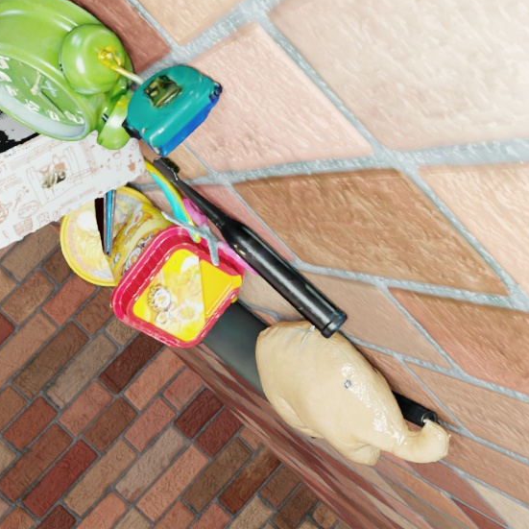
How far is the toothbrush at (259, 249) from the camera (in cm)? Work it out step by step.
Opposite edges: (156, 160), (338, 328)
Actual size across the view ≈ 21.2 cm
Apparent size = √((338 - 156)² + (328 - 160)²) = 248 px
Focal length ≈ 880 px
Distance from the camera = focal length · actual size / apparent size = 880 · 21.2 / 248 = 75.2 cm
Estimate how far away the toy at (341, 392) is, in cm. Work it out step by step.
Opposite edges: (277, 323), (429, 462)
Actual size across the view ≈ 18.8 cm
Apparent size = √((429 - 277)² + (462 - 323)²) = 206 px
Distance from the camera = focal length · actual size / apparent size = 880 · 18.8 / 206 = 80.3 cm
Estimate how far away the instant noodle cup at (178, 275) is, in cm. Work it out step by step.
Opposite edges: (207, 246), (143, 333)
Actual size across the view ≈ 11.2 cm
Apparent size = √((207 - 143)² + (333 - 246)²) = 108 px
Distance from the camera = focal length · actual size / apparent size = 880 · 11.2 / 108 = 91.3 cm
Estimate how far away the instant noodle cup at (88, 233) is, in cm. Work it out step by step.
Opposite edges: (141, 192), (73, 271)
Actual size across the view ≈ 12.5 cm
Apparent size = √((141 - 73)² + (271 - 192)²) = 104 px
Distance from the camera = focal length · actual size / apparent size = 880 · 12.5 / 104 = 105.8 cm
